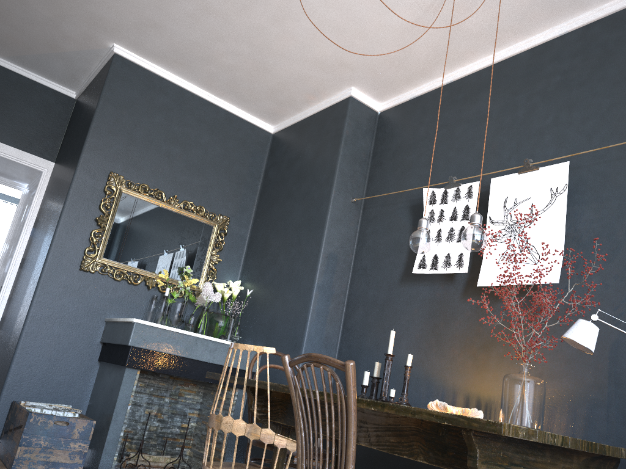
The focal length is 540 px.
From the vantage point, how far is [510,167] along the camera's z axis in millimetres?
3124

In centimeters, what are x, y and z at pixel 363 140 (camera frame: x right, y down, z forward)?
(39, -79, 419)

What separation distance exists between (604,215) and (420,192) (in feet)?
4.17

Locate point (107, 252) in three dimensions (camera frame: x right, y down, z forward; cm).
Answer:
(-151, 7, 398)

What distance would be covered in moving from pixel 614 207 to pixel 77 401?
3522 mm

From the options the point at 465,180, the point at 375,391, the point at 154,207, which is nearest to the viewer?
the point at 375,391

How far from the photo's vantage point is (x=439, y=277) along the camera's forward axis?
10.8 feet

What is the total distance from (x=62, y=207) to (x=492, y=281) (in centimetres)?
295

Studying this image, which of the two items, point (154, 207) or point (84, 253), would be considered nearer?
point (84, 253)

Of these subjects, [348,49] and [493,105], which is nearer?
[493,105]

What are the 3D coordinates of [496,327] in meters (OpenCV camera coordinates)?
(0.97, 0.45, 2.86)

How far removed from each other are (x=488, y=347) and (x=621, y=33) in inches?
70.3

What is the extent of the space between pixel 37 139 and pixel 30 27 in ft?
3.41

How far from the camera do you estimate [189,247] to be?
4380 mm

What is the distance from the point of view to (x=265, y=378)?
3870 millimetres

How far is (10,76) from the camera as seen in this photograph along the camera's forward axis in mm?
4777

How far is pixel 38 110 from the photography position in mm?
4886

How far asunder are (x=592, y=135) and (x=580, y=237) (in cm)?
55

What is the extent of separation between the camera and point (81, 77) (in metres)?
4.79

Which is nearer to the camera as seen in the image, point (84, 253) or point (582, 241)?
point (582, 241)

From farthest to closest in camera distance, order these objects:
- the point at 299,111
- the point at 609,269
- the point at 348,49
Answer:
the point at 299,111
the point at 348,49
the point at 609,269

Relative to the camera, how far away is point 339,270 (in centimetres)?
390

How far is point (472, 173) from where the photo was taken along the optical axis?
3339 millimetres
